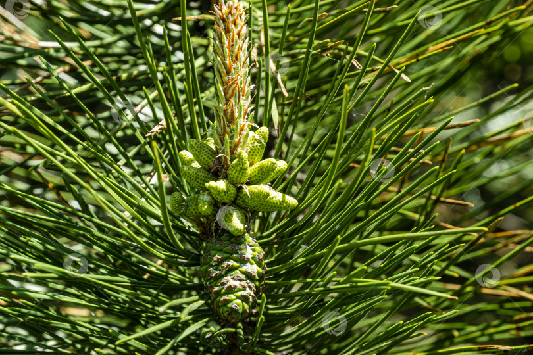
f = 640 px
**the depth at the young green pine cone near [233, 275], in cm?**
It's 30.9 cm away.

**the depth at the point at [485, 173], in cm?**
It's 41.1 cm away.

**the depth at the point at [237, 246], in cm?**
It's 31.6 cm away.

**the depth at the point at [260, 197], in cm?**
It's 31.5 cm away.

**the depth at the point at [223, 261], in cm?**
It's 31.2 cm away.

